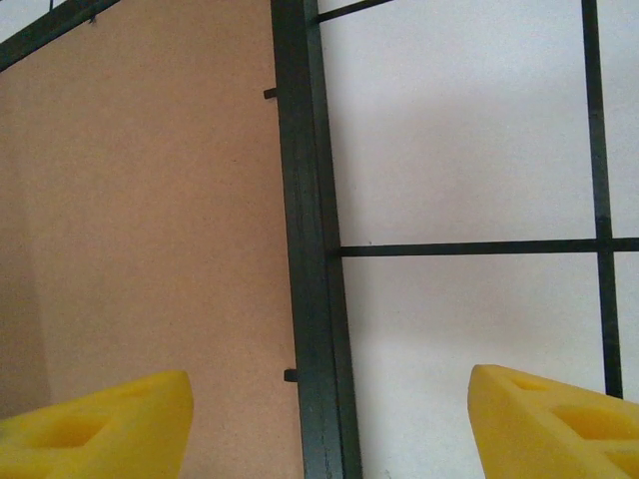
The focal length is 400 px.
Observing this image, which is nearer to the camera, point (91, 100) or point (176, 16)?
point (176, 16)

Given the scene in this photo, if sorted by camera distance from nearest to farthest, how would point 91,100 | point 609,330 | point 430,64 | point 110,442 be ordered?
1. point 110,442
2. point 609,330
3. point 430,64
4. point 91,100

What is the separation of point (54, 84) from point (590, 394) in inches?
12.25

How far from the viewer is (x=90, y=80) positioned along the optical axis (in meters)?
0.23

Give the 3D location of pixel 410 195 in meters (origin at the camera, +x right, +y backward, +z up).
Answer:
(0.032, -0.140, 0.017)

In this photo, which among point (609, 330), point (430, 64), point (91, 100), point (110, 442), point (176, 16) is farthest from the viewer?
point (91, 100)

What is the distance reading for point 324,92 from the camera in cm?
16.0

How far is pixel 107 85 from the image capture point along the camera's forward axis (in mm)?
225

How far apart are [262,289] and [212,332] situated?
3.1 centimetres

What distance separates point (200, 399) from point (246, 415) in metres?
0.03

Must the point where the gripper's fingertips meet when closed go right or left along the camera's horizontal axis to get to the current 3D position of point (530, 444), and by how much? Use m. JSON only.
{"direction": "right", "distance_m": 0.034}

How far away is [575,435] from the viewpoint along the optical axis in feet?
0.20

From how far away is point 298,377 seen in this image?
0.477ft

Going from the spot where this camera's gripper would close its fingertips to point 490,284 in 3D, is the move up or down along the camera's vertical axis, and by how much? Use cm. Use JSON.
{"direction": "up", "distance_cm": 2.1}

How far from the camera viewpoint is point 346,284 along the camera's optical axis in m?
0.15

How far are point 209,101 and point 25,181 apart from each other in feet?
0.50

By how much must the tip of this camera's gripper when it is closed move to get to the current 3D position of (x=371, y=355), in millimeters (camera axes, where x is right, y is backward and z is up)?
(17, -46, -5)

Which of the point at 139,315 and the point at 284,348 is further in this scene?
the point at 139,315

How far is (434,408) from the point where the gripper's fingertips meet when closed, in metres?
0.05

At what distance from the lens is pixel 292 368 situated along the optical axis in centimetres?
15.2

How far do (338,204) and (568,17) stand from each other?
0.10 meters

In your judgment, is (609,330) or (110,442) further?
(609,330)

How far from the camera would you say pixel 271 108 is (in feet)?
0.56

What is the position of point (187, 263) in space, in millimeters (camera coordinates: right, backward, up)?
(-61, -181, -9)

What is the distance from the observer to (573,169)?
11.9 centimetres

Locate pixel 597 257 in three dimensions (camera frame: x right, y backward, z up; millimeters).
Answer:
(81, -113, -4)
